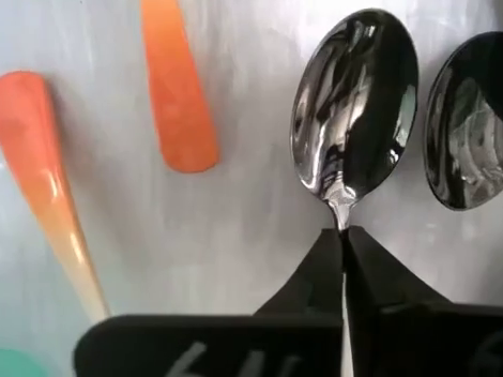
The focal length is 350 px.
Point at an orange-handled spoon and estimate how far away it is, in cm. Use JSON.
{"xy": [18, 104], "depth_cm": 9.6}
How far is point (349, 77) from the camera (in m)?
0.092
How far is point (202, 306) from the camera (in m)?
0.116
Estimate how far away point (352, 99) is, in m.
0.092
